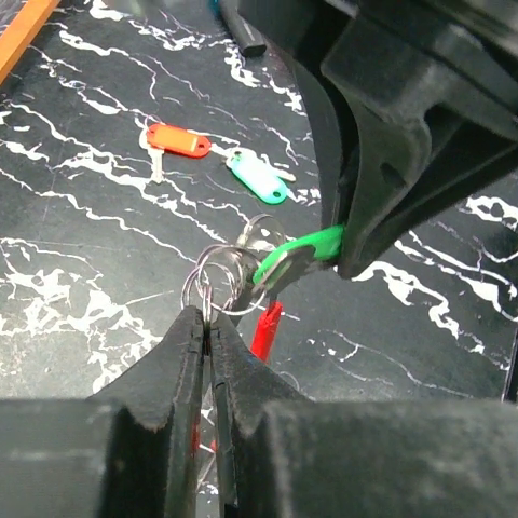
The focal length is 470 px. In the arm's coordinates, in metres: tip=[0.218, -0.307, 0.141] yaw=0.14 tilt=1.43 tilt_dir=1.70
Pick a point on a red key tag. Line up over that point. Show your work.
Red key tag: at (173, 139)
Going straight down, the gripper lands at: (186, 416)
Gap right in the picture ≈ -0.017 m
Gap up in the picture ≈ 0.201 m
Picture right, in the arm's axes = (cos(yaw), sin(yaw)) = (cos(0.14), sin(0.14)) = (0.990, 0.140)
Picture up, in the arm's axes = (-sin(yaw), cos(yaw)) = (-0.140, 0.990)
Move = gap right * picture right + gap up * picture up = -0.017 * (0.990, 0.140) + 0.201 * (-0.140, 0.990) = (-0.045, 0.197) m
New position = tip + move = (0.218, -0.307) + (-0.045, 0.197) = (0.173, -0.110) m
Distance to move = sqrt((-0.045)^2 + 0.197^2) = 0.202 m
Lined up to begin with (within 0.02 m)? 0.202 >= 0.02, so no
